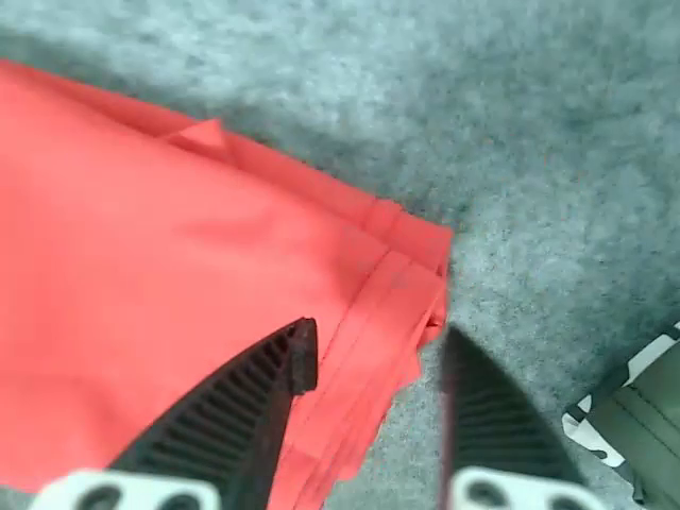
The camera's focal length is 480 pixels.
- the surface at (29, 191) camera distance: 17 cm
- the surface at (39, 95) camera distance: 15 cm
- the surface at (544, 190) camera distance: 17 cm
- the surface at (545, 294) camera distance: 18 cm
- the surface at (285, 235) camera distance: 16 cm
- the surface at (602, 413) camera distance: 17 cm
